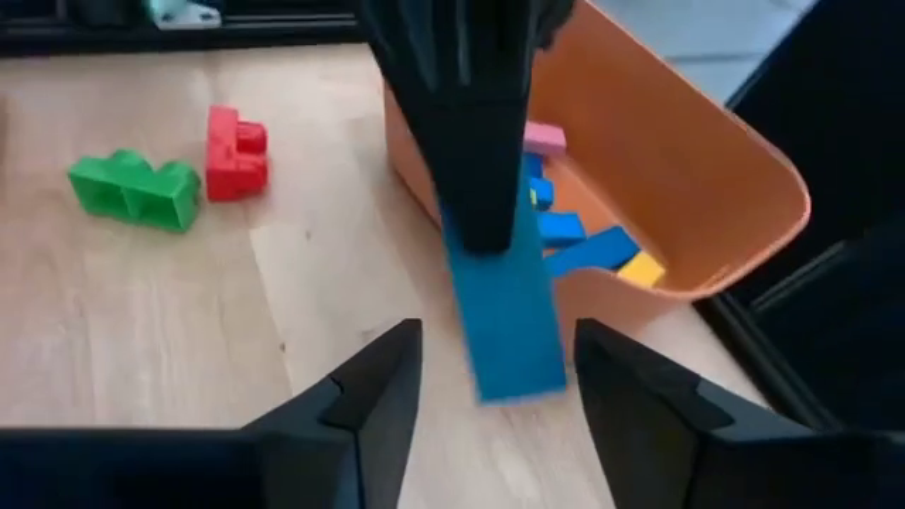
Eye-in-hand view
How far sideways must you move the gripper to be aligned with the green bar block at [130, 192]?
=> It comes to 8.2 inches to the left.
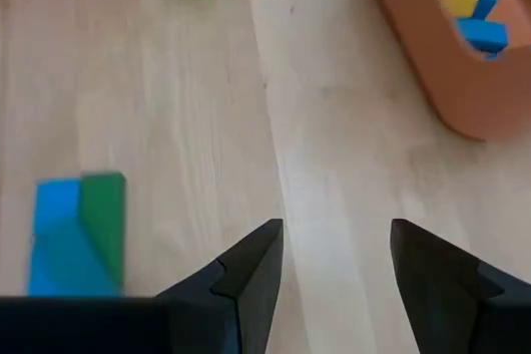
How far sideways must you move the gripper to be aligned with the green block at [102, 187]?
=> It comes to 5.7 inches to the left.
